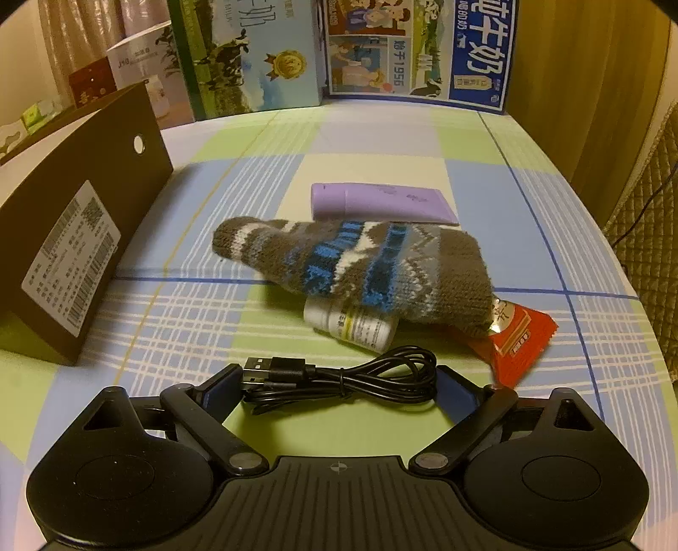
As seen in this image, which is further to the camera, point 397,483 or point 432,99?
point 432,99

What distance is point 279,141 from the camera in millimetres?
333

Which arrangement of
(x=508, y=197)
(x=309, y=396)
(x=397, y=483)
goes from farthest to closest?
(x=508, y=197), (x=309, y=396), (x=397, y=483)

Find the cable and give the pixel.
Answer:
(343, 379)

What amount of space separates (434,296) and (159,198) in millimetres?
288

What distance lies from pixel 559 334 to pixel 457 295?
0.323ft

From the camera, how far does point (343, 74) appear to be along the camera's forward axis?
39.2cm

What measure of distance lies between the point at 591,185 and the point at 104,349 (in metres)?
0.92

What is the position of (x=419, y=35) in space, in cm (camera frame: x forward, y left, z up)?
(32.3, -11.2, 35.8)

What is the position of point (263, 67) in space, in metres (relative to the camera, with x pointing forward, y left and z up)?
(0.353, 0.106, 0.315)

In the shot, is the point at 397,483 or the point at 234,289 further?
the point at 234,289

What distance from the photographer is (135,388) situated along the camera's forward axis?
0.514 feet

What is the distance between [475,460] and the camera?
55 mm

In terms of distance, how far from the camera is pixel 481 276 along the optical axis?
139 millimetres

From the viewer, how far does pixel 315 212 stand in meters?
0.21

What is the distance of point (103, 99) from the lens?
220 mm

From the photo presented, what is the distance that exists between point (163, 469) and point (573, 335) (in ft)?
0.72

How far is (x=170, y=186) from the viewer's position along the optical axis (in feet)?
0.96
